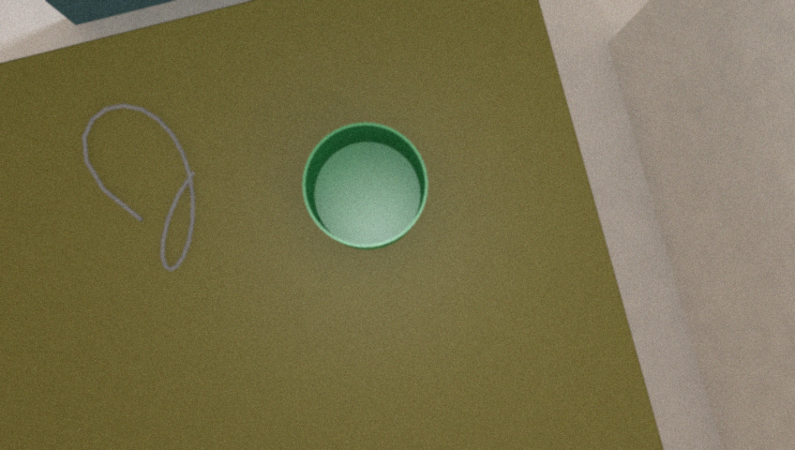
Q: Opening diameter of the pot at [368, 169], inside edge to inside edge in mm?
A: 105
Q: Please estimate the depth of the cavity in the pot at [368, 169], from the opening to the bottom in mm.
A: 84
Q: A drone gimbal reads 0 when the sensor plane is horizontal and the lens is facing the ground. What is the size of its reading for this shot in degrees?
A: 4
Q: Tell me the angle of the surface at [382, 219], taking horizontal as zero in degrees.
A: 0
